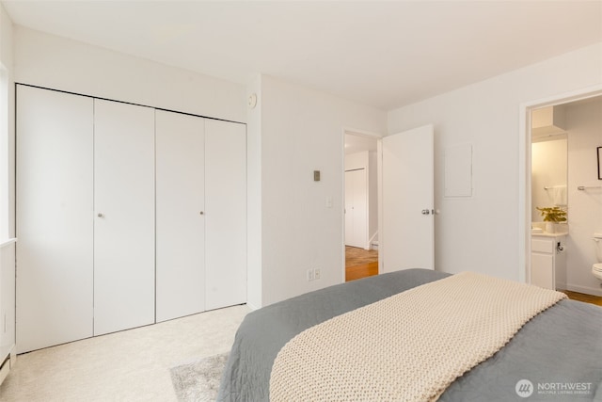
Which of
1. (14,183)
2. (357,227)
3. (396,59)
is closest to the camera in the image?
(14,183)

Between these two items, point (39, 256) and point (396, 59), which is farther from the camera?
point (396, 59)

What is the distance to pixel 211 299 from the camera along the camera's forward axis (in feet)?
8.96

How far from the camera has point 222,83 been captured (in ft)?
9.21

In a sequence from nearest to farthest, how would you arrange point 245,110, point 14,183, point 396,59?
point 14,183
point 396,59
point 245,110

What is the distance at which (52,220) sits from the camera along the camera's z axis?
2.04m

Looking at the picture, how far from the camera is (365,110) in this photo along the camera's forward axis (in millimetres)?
3494

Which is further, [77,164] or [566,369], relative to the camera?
[77,164]

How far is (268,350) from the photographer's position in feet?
3.14

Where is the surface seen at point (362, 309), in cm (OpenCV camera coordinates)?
(25, 45, 110)

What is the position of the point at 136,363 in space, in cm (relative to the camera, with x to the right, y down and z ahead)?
(-112, 111, 183)

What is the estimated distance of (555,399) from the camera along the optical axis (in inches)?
25.9

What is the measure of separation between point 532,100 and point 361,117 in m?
1.69

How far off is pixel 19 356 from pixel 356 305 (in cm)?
245

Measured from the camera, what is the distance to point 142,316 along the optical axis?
7.82 ft

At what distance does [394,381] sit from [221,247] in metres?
2.36

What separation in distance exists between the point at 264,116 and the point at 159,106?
3.18 feet

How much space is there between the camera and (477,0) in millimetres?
1691

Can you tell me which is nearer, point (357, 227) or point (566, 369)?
point (566, 369)

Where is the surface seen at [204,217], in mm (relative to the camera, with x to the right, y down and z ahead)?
(-977, 172, 2703)

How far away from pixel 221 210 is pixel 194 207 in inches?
10.7

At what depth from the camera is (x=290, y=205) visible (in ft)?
9.21

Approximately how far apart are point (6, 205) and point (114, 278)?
88 centimetres
